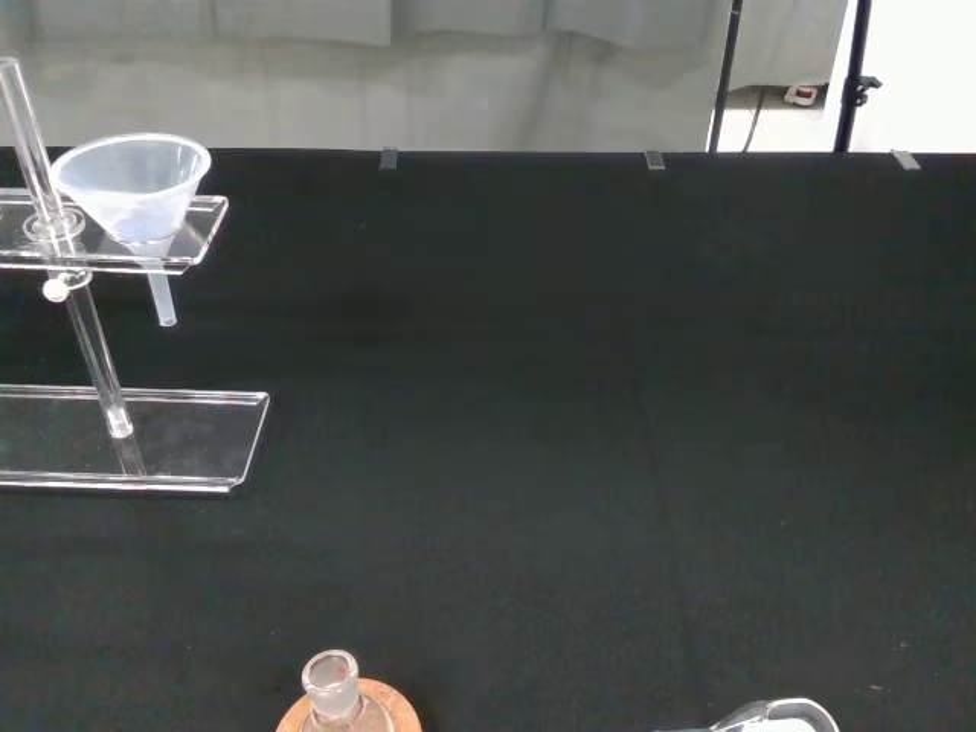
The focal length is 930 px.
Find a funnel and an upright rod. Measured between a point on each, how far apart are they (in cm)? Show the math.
Funnel: pixel (131, 183), depth ≈ 57.7 cm
Upright rod: pixel (61, 260), depth ≈ 55.2 cm
Offset in the image plane ≈ 5.9 cm
Depth offset = 57.7 − 55.2 = 2.5 cm
Total distance = √(offset in the image plane² + depth offset²) = √(5.9² + 2.5²) = 6.4 cm
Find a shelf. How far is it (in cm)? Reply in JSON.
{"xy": [107, 252], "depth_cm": 55.6}
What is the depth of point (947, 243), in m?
0.930
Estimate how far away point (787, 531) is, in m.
0.644
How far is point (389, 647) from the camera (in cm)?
56.8
